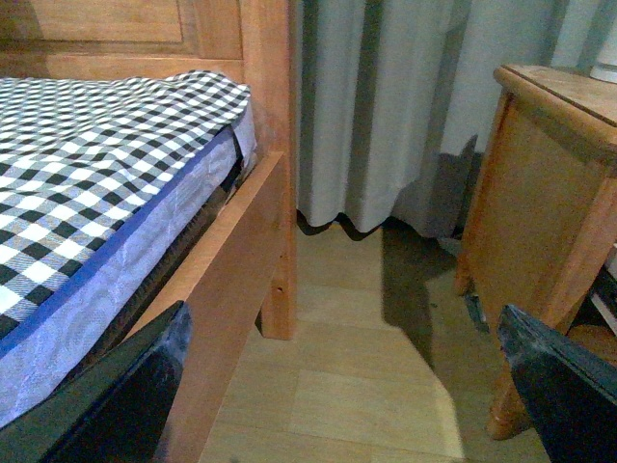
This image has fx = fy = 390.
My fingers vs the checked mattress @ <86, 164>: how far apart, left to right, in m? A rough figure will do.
left by 0.16 meters
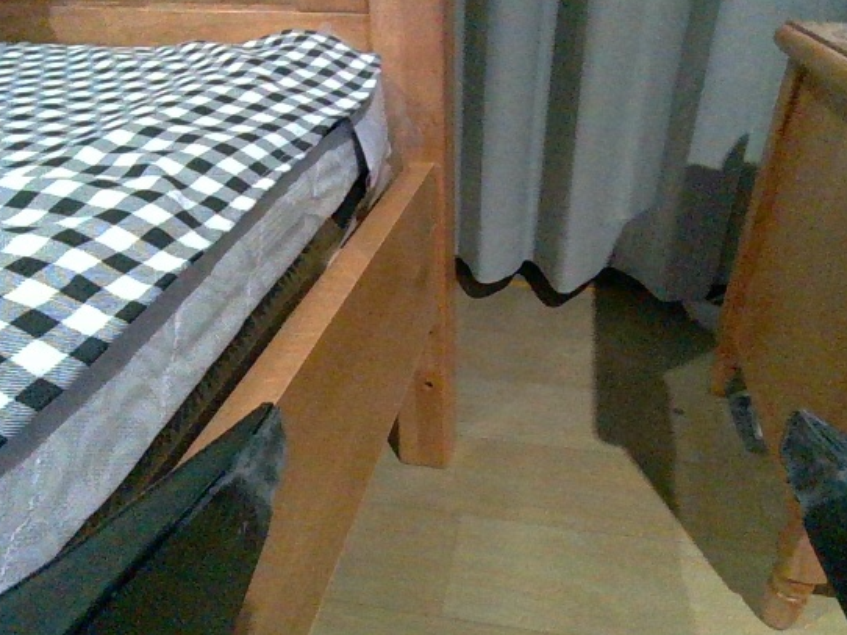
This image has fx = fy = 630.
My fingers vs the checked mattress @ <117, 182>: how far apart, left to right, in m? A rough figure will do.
left by 0.16 meters
